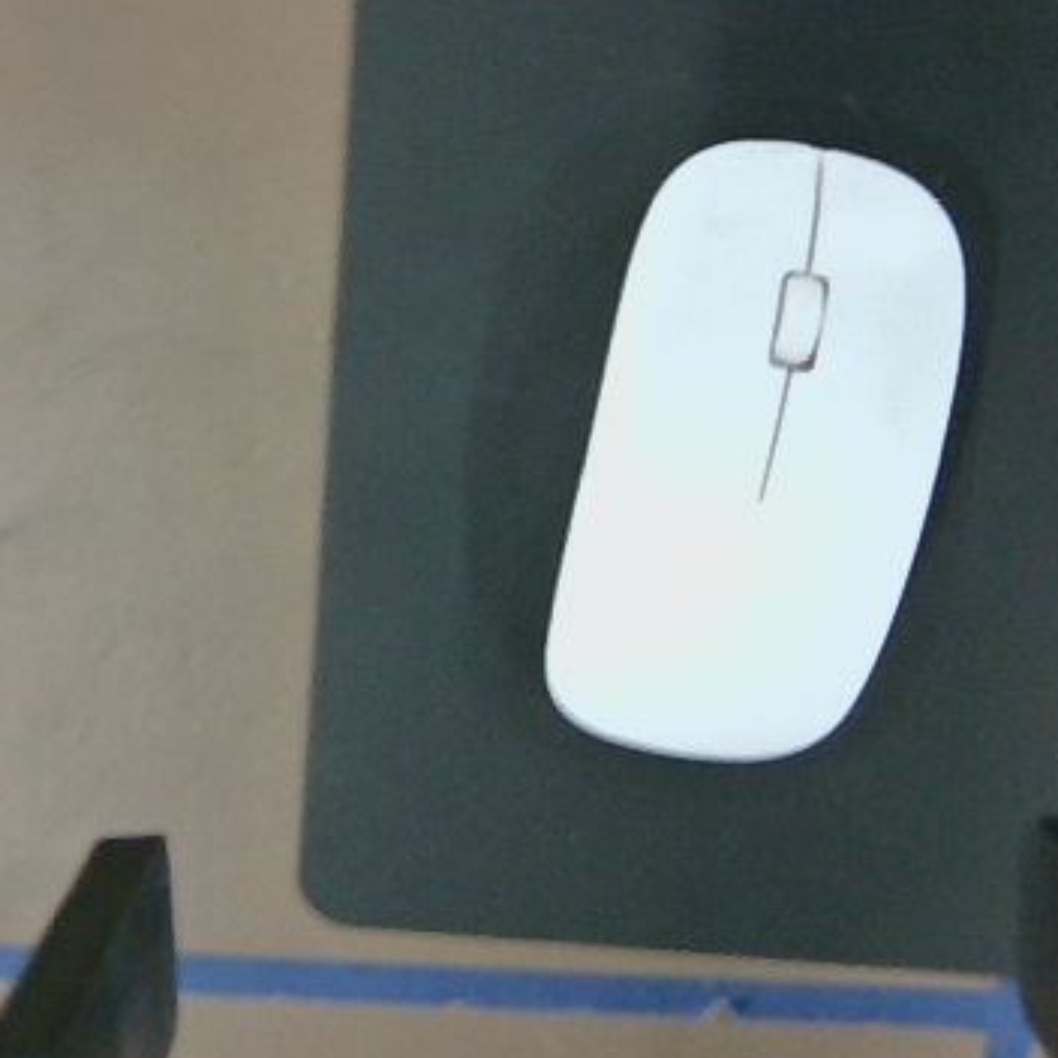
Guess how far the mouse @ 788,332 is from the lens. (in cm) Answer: About 23.9 cm.
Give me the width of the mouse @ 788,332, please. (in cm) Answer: About 6.1 cm.
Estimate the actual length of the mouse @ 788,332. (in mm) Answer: About 114 mm.
